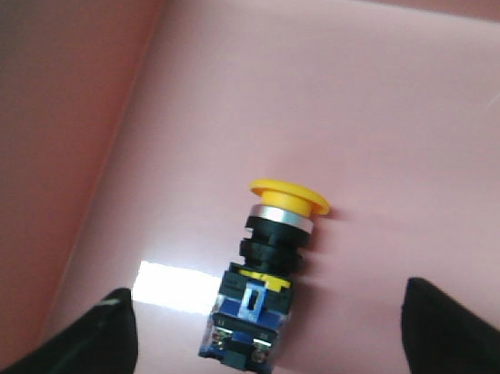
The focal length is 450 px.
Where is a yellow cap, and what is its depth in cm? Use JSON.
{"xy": [292, 197], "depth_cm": 19.9}
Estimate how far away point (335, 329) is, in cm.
21.4
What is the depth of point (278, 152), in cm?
23.8
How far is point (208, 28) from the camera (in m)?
0.260
